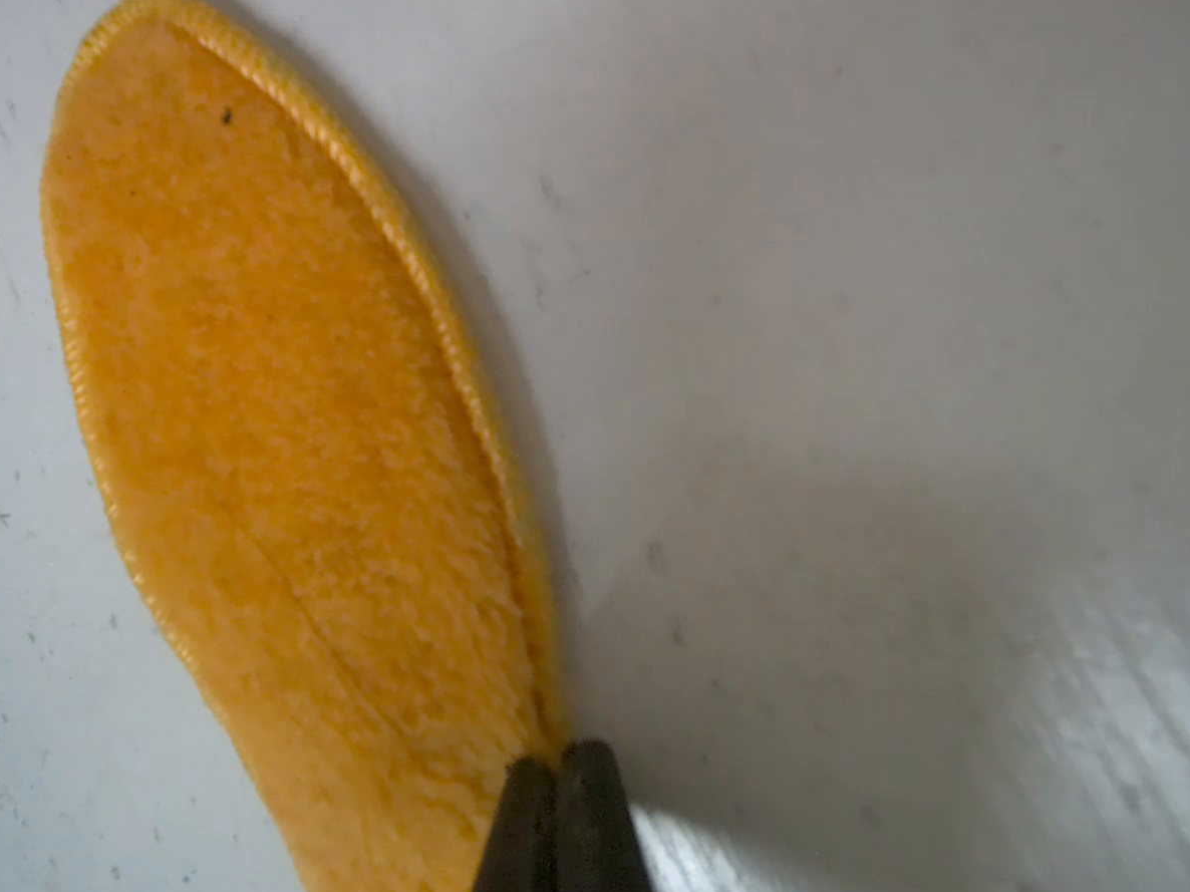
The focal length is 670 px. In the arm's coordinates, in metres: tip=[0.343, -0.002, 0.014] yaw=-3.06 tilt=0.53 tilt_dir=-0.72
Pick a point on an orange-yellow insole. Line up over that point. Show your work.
Orange-yellow insole: at (304, 464)
Where the gripper would land: (567, 773)
Offset right in the picture ≈ -0.039 m
Offset up in the picture ≈ 0.042 m
Picture right, in the arm's axes = (cos(yaw), sin(yaw)) = (cos(-3.06), sin(-3.06)) = (-0.997, -0.082)
Picture up, in the arm's axes = (-sin(yaw), cos(yaw)) = (0.082, -0.997)
Move = offset right × picture right + offset up × picture up = -0.039 × (-0.997, -0.082) + 0.042 × (0.082, -0.997) = (0.042, -0.039) m
Target = tip + move = (0.343, -0.002) + (0.042, -0.039) = (0.385, -0.041) m
Length of the move = √(0.042² + (-0.039)²) = 0.057 m
Lined up to begin with (within 0.02 m)? 0.057 ≥ 0.02, so no
